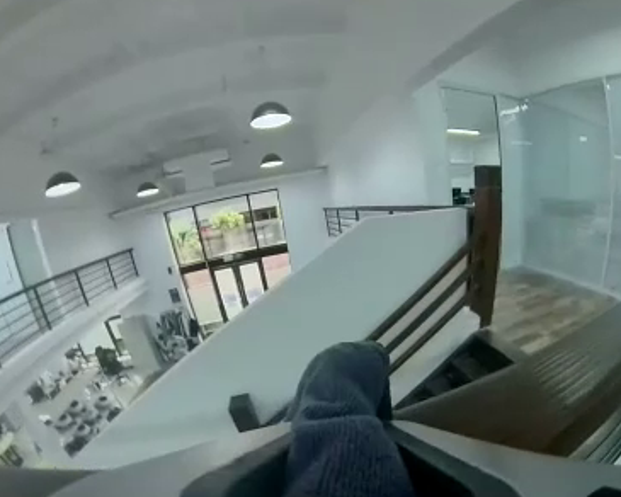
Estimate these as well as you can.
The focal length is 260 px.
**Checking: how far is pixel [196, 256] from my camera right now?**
It's about 7.27 m away.

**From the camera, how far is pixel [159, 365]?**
6.22 m or so.

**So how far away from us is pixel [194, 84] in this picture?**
That's 3.66 m.

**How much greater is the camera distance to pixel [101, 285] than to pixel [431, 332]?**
Roughly 3.55 m.

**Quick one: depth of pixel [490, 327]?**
Maybe 1.76 m.

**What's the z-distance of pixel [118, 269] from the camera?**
It's 6.03 m away.

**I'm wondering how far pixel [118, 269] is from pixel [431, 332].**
Approximately 7.32 m.

